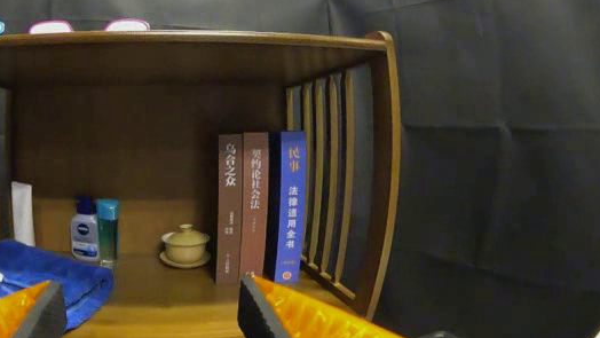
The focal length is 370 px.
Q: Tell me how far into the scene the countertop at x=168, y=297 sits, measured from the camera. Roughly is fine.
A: 49cm
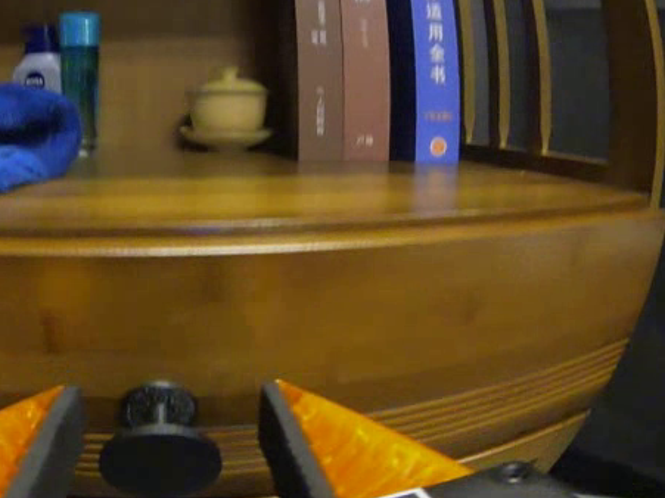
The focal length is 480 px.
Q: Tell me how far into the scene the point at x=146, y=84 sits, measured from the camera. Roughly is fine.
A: 43cm
